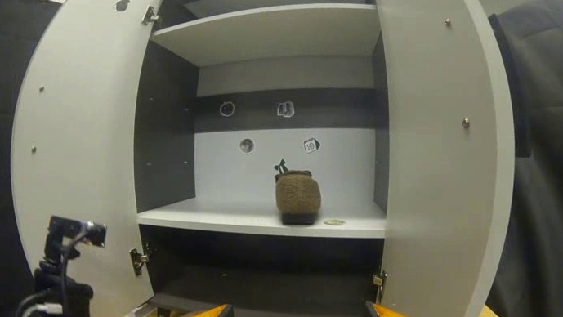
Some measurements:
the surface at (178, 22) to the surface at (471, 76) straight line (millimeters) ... 679
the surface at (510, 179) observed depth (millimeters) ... 106
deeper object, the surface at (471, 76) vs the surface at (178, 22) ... surface at (178, 22)
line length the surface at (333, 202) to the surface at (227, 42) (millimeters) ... 525
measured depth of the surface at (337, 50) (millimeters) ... 621
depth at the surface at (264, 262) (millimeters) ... 642
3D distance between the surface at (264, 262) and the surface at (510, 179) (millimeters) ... 642
